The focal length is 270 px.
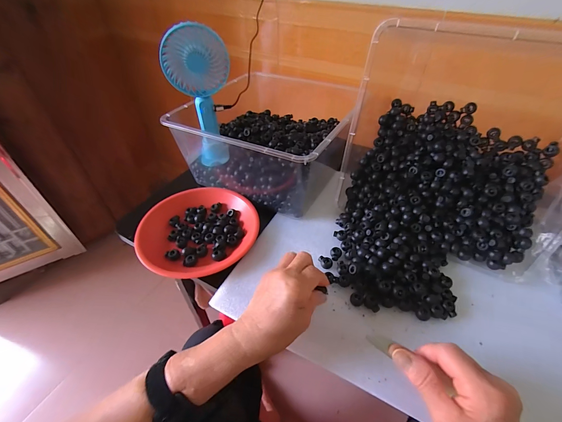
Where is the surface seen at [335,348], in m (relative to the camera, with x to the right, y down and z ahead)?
(0.067, 0.170, 0.335)

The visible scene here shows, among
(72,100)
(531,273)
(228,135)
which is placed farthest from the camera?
(72,100)

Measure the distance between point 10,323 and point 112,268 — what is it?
17.36 inches

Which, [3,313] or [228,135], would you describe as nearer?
[228,135]

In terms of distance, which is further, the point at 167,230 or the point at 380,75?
the point at 380,75

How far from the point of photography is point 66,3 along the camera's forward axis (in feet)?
3.063

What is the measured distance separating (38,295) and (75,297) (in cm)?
15.7

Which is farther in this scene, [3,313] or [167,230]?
[3,313]

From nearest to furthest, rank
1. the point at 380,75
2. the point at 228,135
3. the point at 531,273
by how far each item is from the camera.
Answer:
1. the point at 531,273
2. the point at 228,135
3. the point at 380,75

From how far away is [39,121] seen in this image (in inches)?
40.08

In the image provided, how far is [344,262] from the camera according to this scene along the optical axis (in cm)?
41.1

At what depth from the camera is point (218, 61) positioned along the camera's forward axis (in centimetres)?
42.9

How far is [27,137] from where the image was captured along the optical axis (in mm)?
996

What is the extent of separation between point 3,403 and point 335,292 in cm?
181.2

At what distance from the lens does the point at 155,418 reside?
257 millimetres

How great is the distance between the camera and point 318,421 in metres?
0.883

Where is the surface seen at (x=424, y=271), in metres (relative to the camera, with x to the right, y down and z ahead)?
(0.205, 0.086, 0.385)

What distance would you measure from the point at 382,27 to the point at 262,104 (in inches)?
15.19

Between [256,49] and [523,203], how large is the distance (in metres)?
0.834

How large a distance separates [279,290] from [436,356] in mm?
165

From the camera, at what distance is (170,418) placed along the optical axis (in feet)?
0.863

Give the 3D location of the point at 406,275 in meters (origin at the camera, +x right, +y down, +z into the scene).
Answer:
(0.177, 0.090, 0.380)

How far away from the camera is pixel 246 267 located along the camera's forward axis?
0.415m
